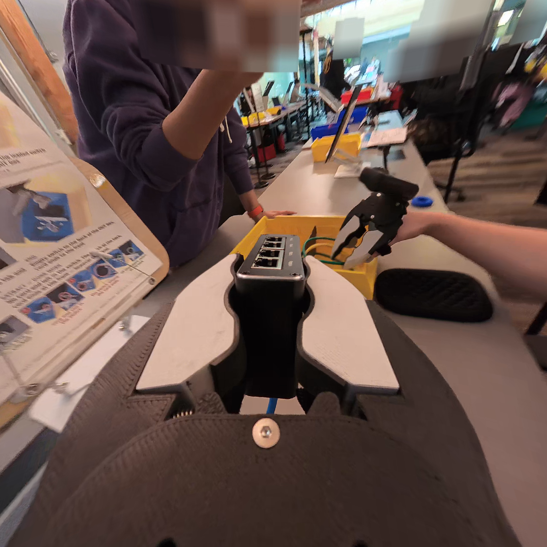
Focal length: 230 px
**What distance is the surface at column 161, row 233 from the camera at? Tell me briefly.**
From the viewpoint of this photo, the surface at column 161, row 233 is 57.7cm away.

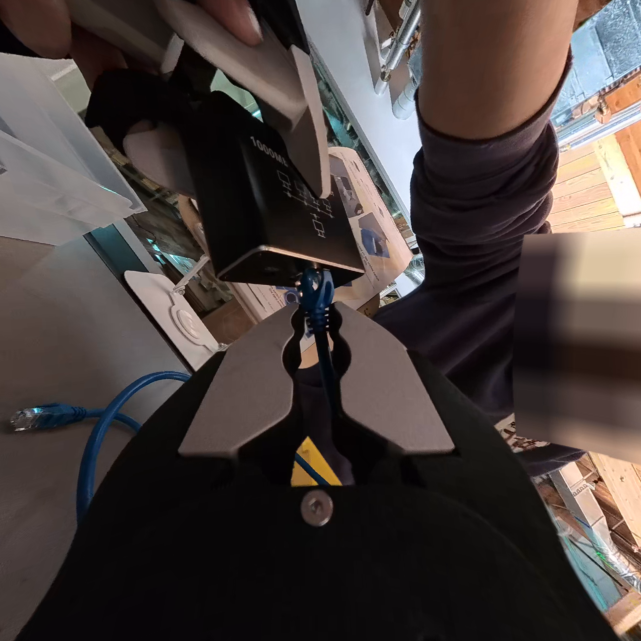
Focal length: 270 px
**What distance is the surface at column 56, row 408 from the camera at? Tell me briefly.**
From the viewpoint of this photo, the surface at column 56, row 408 is 18.5cm away.

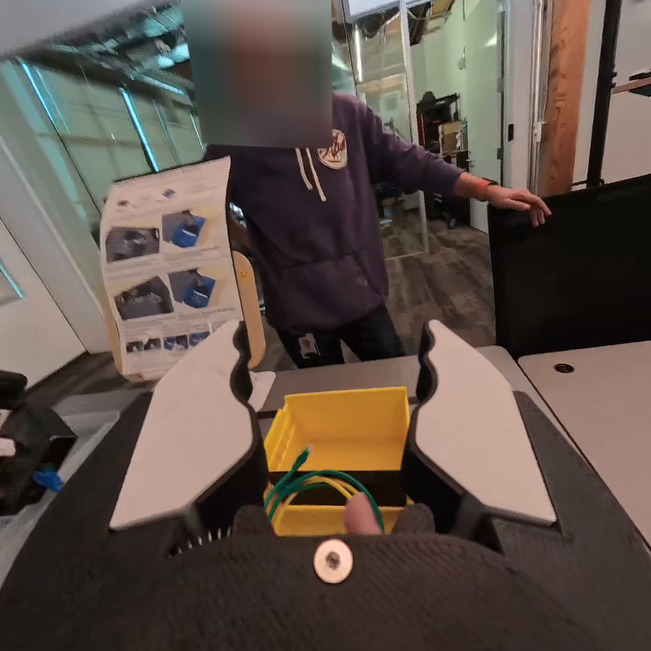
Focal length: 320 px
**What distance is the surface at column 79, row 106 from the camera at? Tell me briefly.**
From the viewpoint of this photo, the surface at column 79, row 106 is 411.2cm away.

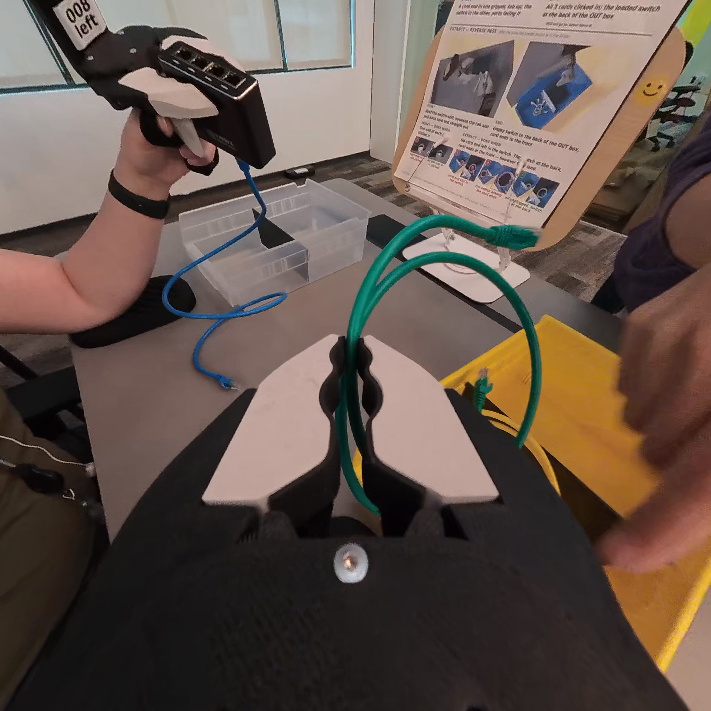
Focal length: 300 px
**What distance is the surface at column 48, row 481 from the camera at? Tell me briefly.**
From the viewpoint of this photo, the surface at column 48, row 481 is 34.5cm away.

